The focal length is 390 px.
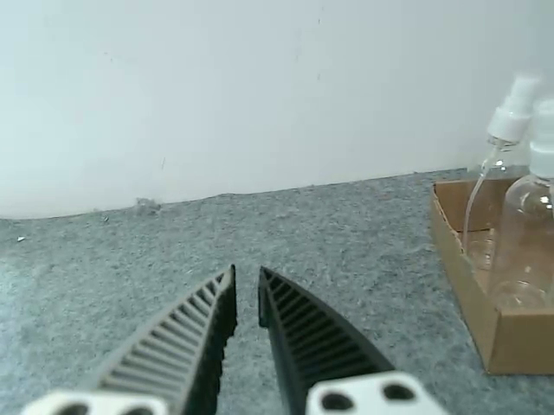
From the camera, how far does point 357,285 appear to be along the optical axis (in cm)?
32.3

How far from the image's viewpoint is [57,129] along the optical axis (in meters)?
0.47

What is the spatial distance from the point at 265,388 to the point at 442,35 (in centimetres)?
37.6

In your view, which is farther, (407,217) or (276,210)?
(276,210)

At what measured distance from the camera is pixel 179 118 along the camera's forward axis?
0.46 m

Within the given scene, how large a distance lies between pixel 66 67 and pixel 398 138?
38.3 cm

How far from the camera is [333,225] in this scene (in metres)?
0.41

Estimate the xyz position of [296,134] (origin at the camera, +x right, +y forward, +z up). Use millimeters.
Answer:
(25, 461, 88)

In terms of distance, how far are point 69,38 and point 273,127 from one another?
237 mm

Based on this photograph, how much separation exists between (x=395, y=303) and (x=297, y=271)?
3.52 inches

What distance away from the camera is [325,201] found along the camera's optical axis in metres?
0.45

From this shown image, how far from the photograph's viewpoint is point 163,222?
0.47 meters

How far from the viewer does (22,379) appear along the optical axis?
28.8 cm

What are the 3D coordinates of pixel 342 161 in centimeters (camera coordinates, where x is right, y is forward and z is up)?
(8.1, 47.6, 5.8)

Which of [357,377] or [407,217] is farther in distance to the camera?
[407,217]

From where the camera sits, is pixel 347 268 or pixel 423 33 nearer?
pixel 347 268

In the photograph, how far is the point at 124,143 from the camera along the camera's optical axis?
472 millimetres
